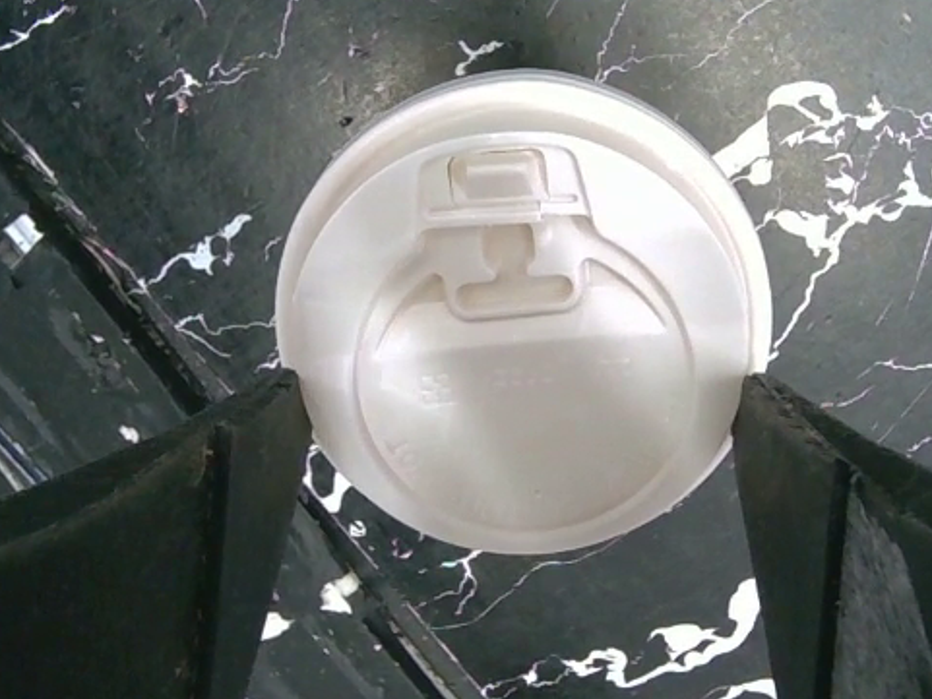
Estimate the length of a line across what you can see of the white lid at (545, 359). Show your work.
Physical span ~ 8.4 cm
Endpoints: (433, 89), (617, 532)
Span in the image = sqrt((617 - 433)**2 + (532 - 89)**2) = 480 px
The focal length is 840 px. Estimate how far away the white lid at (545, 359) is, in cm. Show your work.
Distance from the camera = focal length * physical span / span in the image = 840 * 8.4 / 480 = 14.7 cm
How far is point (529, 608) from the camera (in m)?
0.311
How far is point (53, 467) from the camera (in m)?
0.295
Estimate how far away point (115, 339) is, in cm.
27.9
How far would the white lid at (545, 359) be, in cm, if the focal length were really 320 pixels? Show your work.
Distance from the camera = focal length * physical span / span in the image = 320 * 8.4 / 480 = 5.6 cm
